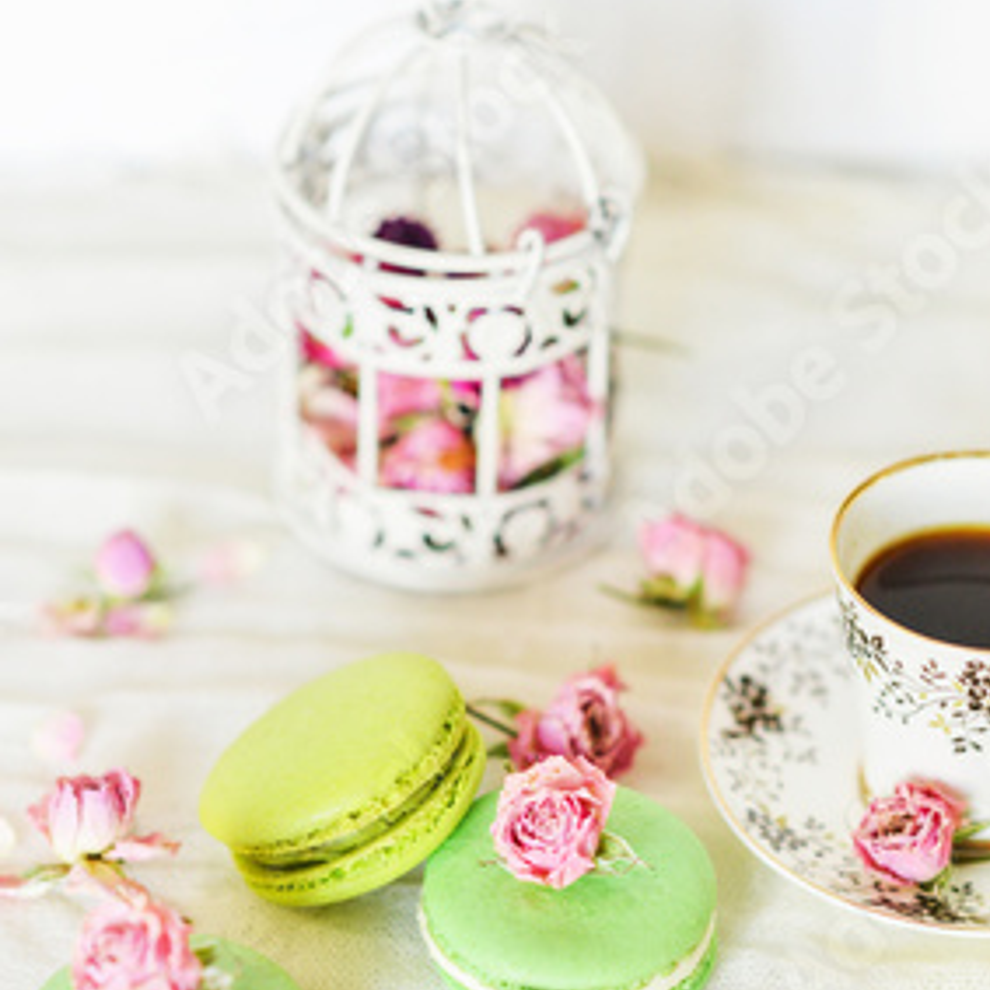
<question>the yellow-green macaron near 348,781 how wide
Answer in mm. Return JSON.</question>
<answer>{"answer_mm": 46}</answer>
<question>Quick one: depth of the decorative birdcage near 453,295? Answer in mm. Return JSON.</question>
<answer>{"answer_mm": 574}</answer>
